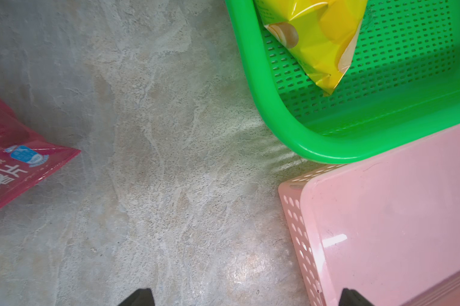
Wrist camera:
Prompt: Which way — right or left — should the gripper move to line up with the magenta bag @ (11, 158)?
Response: left

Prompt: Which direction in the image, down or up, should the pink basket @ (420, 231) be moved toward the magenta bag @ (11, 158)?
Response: up

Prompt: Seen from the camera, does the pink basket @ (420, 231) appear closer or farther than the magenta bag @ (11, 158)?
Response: farther

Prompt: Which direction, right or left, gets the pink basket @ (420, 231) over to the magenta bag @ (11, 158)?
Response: left

